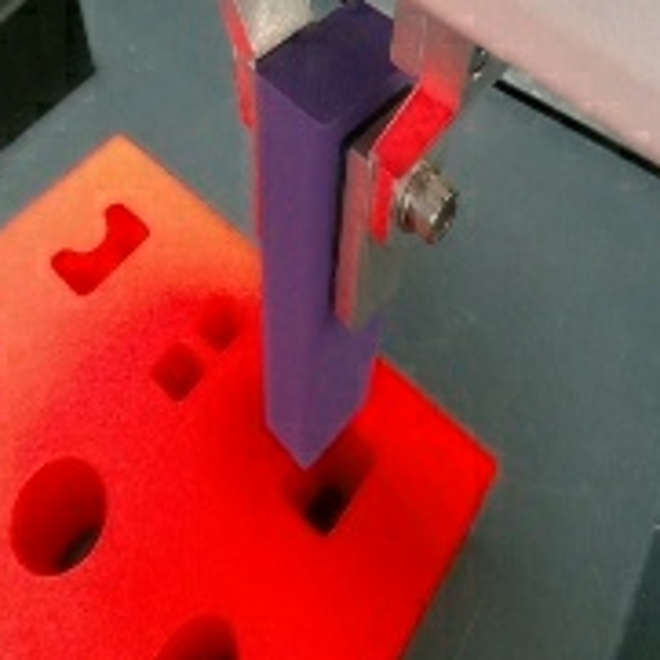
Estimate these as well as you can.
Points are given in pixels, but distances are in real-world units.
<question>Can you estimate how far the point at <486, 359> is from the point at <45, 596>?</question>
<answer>23 centimeters.</answer>
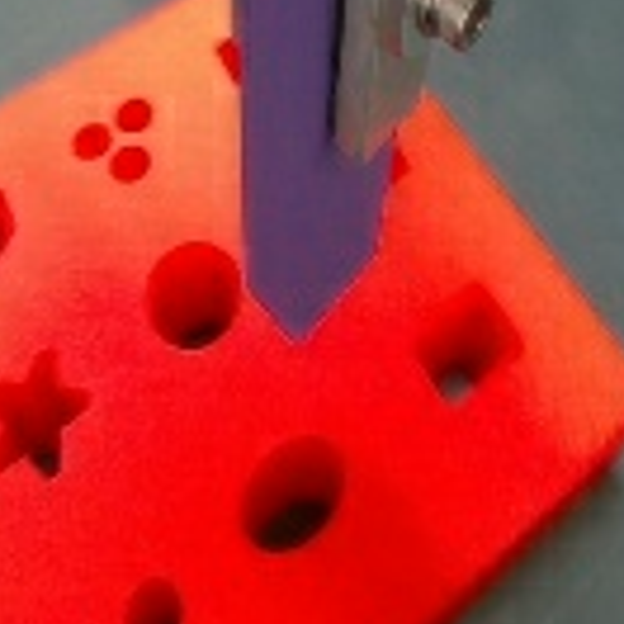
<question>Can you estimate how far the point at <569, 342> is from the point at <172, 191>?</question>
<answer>16 centimeters.</answer>
